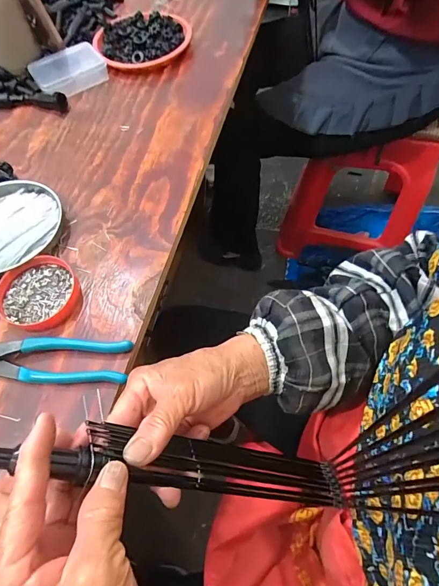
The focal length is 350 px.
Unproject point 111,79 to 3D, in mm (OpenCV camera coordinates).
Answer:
(-170, -332, 555)

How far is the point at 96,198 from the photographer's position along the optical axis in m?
0.43

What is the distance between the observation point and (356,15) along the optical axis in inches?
27.57

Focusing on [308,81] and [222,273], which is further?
[222,273]

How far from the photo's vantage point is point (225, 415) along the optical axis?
0.941 ft

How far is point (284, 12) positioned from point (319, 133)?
192.3 cm

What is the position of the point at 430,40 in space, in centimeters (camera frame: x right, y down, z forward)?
(36.0, -43.0, 63.9)

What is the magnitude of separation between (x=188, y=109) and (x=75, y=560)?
528mm

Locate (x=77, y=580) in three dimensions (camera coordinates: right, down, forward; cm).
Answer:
(-6.8, 13.6, 15.6)

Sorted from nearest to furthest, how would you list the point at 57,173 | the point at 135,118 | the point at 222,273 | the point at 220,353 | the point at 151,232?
the point at 220,353
the point at 151,232
the point at 57,173
the point at 135,118
the point at 222,273

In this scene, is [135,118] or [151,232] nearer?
[151,232]

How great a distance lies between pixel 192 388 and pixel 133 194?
0.900 ft

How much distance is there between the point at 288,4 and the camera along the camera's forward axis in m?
2.18

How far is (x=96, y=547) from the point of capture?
0.546 feet

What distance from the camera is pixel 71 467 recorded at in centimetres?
20.6

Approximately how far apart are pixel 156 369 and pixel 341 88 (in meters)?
0.73

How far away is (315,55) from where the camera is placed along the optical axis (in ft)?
2.66

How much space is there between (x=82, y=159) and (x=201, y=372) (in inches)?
13.92

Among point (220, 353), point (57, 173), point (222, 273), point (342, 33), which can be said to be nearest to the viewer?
point (220, 353)

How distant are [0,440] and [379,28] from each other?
869 mm

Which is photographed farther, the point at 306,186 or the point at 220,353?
the point at 306,186

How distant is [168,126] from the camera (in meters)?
0.49

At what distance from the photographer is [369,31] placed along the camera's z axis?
69.7cm
